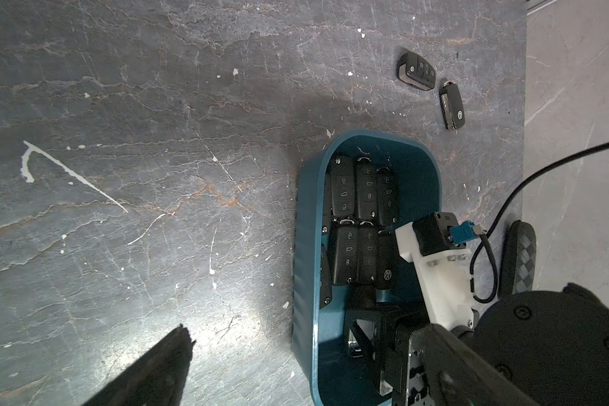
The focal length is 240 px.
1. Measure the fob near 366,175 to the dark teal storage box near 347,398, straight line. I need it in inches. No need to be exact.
8
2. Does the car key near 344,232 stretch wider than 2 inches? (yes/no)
no
